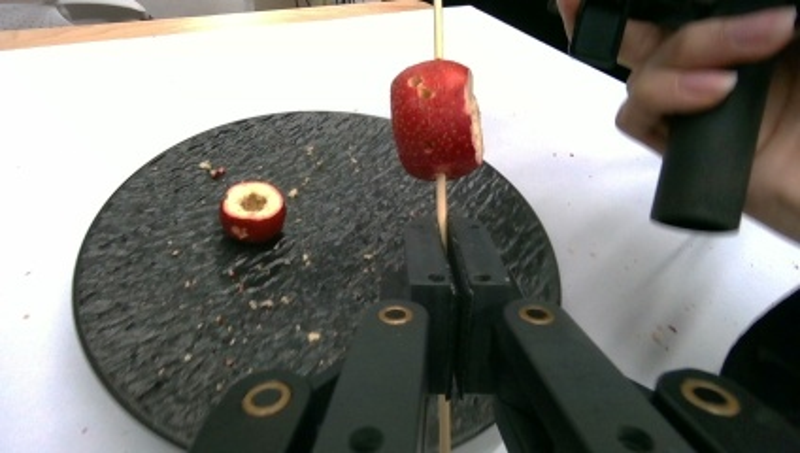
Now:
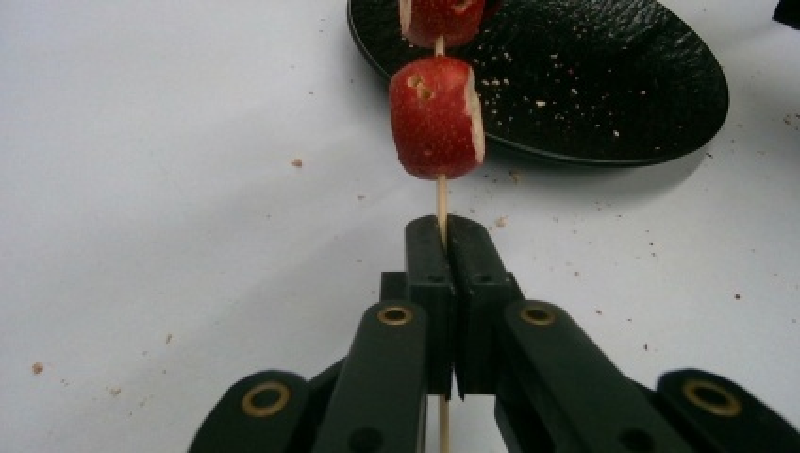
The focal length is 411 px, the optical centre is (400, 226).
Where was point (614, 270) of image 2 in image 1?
out of view
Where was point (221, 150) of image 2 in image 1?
out of view
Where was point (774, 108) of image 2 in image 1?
[643, 317]
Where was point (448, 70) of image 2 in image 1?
moved
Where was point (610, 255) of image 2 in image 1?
out of view
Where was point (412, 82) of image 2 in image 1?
moved
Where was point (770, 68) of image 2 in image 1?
[649, 257]
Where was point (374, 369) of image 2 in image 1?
on the gripper
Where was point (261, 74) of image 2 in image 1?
out of view
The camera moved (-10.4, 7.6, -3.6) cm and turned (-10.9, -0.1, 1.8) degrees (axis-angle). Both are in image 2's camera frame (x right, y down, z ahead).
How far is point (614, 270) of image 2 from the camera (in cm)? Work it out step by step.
In image 1: out of view, so can't triangulate
Estimated depth ≈ 16.5 cm
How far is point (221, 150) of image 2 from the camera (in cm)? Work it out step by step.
In image 1: out of view, so can't triangulate
Estimated depth ≈ 17.6 cm
